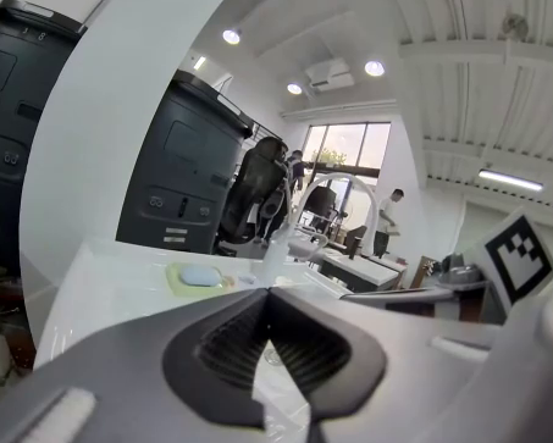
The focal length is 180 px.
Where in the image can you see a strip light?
(515,180)

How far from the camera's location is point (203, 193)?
0.750m

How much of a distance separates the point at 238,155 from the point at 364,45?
5388mm

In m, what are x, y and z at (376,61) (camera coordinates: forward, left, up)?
(3.631, -2.847, 4.256)

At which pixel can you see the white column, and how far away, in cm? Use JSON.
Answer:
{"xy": [114, 123], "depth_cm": 23.5}

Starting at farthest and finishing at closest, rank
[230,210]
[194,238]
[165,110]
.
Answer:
[230,210] > [194,238] > [165,110]

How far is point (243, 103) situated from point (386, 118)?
190.10 inches

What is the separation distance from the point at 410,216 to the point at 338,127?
159.39 inches

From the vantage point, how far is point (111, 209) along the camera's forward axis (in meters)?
0.281

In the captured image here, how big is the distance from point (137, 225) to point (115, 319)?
474mm

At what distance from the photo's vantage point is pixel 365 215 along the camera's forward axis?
5.379m

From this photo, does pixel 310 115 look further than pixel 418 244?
Yes

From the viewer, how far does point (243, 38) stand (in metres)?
3.914

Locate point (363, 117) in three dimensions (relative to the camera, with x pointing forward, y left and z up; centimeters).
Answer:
(555.3, -309.5, 354.7)

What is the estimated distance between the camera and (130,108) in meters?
0.244

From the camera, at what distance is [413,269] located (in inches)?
168.61

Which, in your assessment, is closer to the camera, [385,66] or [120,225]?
[120,225]

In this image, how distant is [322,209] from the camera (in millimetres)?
2932

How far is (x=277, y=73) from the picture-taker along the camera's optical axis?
5.373 m
